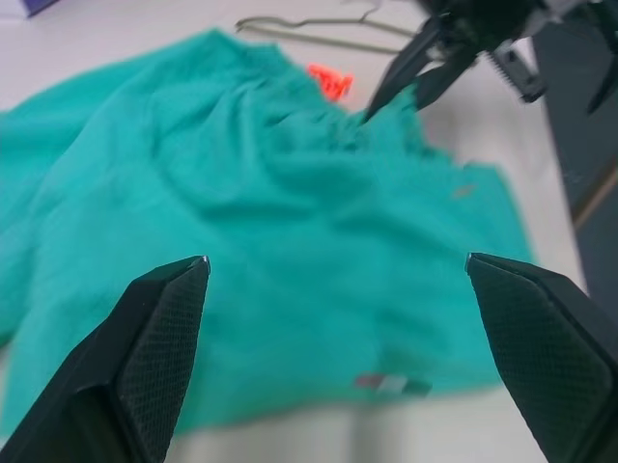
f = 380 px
Please report how much more distance separates the camera from the point at (89, 75) than from the point at (307, 170).
5.9 cm
Relative to the camera, is the point at (323, 26) nearer than the point at (296, 219)?
No
The point at (145, 156) to the point at (323, 26), how far?
32.1 cm
Depth estimate for the point at (438, 68), please.
22.8 cm
What is the depth value of the point at (145, 156)?
24.5 cm
